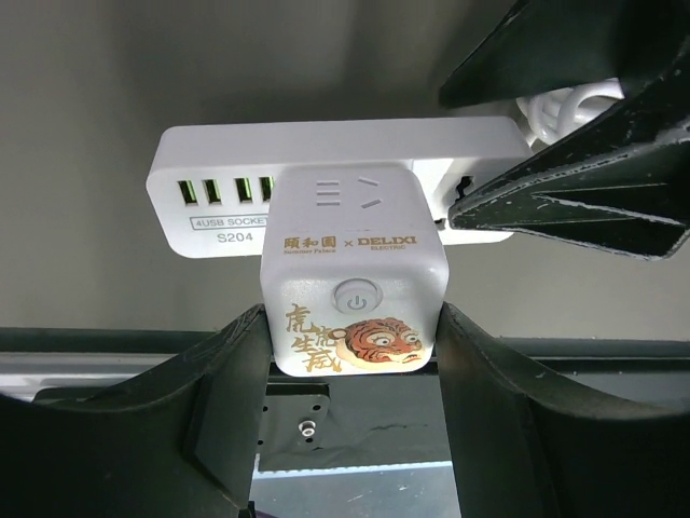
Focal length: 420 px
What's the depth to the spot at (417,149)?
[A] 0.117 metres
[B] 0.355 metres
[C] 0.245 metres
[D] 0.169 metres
[D] 0.169 metres
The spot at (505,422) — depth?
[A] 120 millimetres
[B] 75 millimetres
[B] 75 millimetres
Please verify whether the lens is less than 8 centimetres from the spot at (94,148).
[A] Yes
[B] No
[B] No
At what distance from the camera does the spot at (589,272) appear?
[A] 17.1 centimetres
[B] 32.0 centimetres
[B] 32.0 centimetres
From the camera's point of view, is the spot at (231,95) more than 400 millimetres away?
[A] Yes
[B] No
[B] No
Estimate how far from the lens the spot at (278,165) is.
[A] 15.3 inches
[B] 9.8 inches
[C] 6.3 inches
[C] 6.3 inches
